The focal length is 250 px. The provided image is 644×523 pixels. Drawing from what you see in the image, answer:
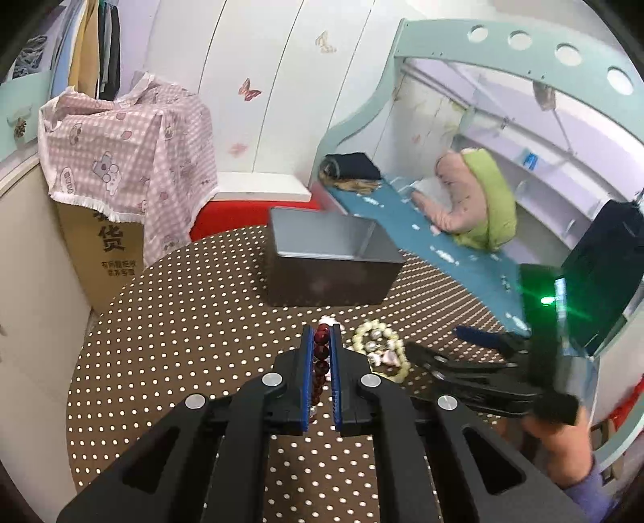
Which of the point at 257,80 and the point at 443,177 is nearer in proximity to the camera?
the point at 257,80

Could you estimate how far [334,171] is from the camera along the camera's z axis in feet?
4.333

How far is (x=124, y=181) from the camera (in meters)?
0.470

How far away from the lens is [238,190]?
1151 millimetres

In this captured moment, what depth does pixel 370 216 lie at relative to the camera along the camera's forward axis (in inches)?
47.32

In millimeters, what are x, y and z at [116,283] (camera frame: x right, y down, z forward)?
(-782, 53, 703)

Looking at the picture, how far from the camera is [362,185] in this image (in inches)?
54.48

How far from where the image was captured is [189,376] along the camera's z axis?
0.565 ft

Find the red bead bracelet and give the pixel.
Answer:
[321,354]

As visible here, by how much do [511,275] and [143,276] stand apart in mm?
1683

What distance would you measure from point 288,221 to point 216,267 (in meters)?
0.103

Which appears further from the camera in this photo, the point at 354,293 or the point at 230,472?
the point at 354,293

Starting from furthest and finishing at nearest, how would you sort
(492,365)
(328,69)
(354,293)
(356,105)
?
1. (356,105)
2. (328,69)
3. (354,293)
4. (492,365)

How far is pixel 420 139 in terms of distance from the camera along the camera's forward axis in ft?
5.325

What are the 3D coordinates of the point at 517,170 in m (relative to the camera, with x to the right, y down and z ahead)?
(1.366, -0.700, 1.259)

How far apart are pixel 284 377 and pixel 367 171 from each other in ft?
4.792

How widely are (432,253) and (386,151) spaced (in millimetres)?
936

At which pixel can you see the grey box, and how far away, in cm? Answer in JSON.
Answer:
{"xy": [330, 278], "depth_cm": 24.8}

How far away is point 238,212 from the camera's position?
1.148 metres
